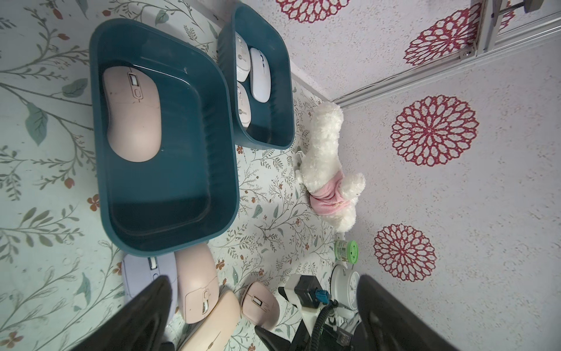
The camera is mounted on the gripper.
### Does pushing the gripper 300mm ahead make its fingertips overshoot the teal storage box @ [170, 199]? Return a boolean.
true

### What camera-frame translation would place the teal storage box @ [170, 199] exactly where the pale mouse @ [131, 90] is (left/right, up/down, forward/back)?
left 19mm; up 128mm; back 56mm

